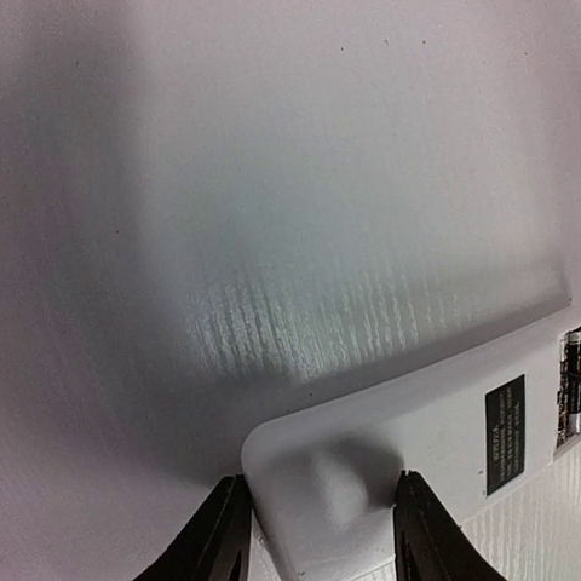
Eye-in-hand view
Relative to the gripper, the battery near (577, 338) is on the right.
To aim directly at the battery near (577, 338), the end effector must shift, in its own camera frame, up.
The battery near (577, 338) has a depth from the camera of 126 mm.
